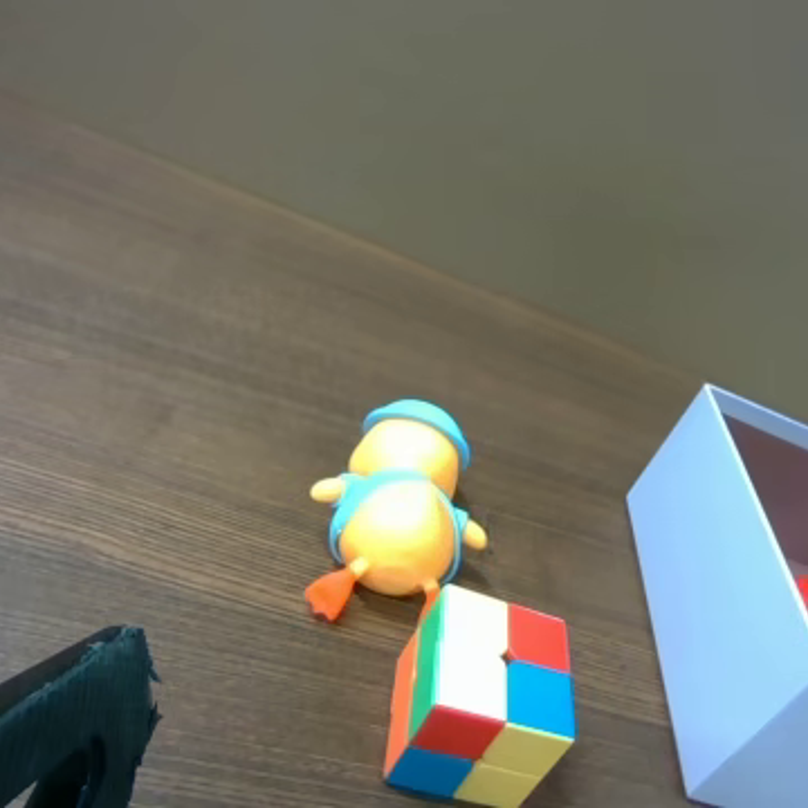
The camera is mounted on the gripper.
Sorting by position in the frame with the lowest in the image listed first, which of the duck toy located at column 396, row 515 or the colour cube located at column 485, row 696 comes first?
the colour cube
If this photo were turned upside down, which would then appear lower in it: the duck toy located at column 396, row 515 or the colour cube located at column 485, row 696?
the duck toy
